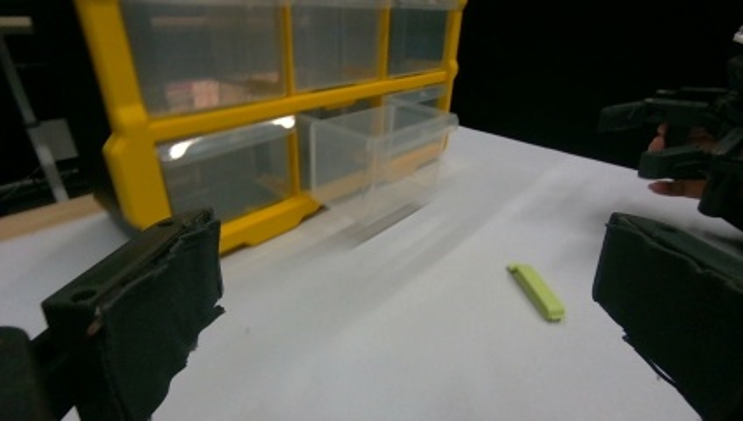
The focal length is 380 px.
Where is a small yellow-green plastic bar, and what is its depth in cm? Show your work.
Position in the image: (551, 307)
Endpoints: (516, 264), (560, 319)
Apparent size = √((560 − 516)² + (319 − 264)²) = 70 px
True size ≈ 5.5 cm
Distance from the camera = focal length × true size / apparent size = 380 × 5.5 / 70 = 29.9 cm
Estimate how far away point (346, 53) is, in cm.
35.5
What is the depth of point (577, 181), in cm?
49.0
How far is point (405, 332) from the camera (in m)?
0.260
